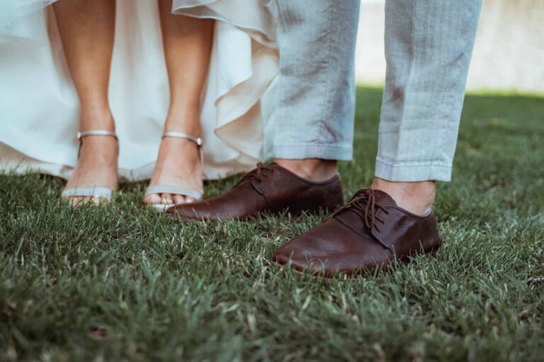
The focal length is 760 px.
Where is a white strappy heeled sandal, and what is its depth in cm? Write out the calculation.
Position in the image: (176, 188)
Edge pixels: (163, 211), (191, 136)
Size in the image = √((191 − 163)² + (211 − 136)²) = 80 px
Physical size ≈ 12.5 cm
Distance from the camera = focal length × physical size / size in the image = 760 × 12.5 / 80 = 118.8 cm
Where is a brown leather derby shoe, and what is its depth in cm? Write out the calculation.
Position in the image: (265, 196)
Edge pixels: (166, 211), (341, 187)
Size in the image = √((341 − 166)² + (211 − 187)²) = 177 px
Physical size ≈ 26.1 cm
Distance from the camera = focal length × physical size / size in the image = 760 × 26.1 / 177 = 112.1 cm
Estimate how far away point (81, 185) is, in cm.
119.4
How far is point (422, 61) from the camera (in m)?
0.946
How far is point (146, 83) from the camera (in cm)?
138.5
